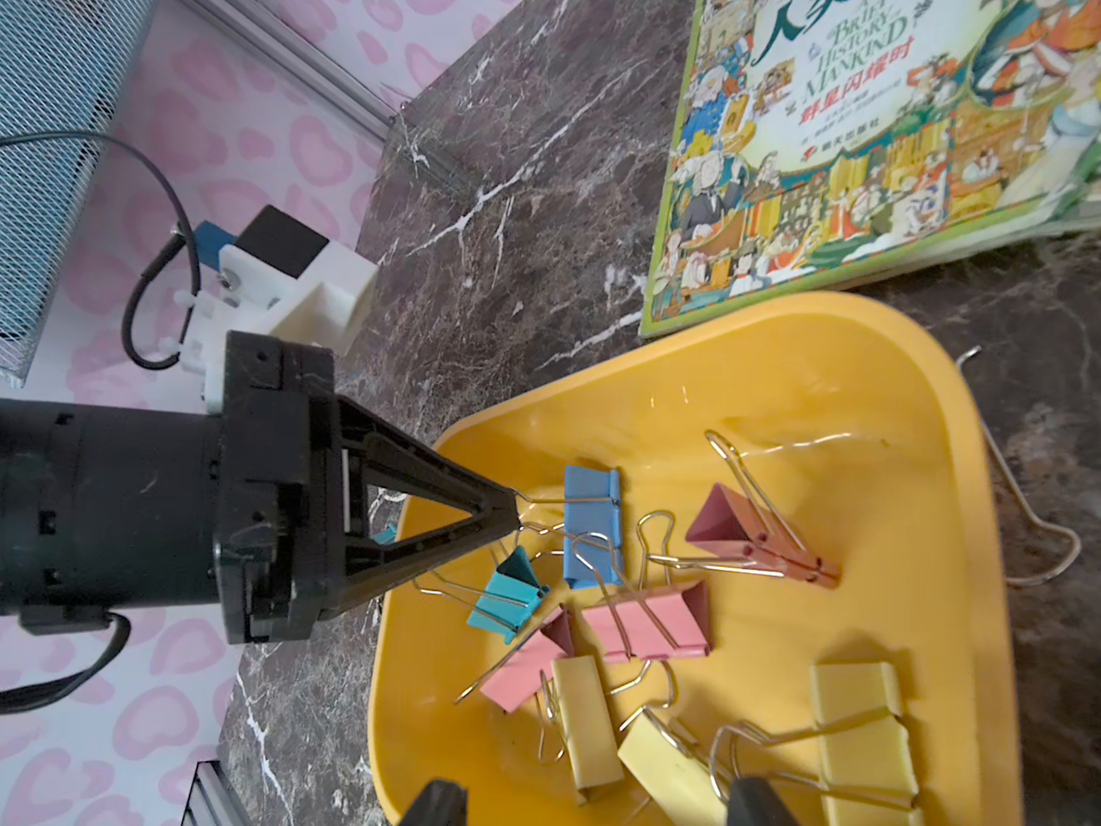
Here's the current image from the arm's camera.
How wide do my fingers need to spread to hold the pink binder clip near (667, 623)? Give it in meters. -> 0.026 metres
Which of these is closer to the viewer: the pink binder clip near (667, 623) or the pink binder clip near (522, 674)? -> the pink binder clip near (667, 623)
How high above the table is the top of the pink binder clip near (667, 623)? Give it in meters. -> 0.021 metres
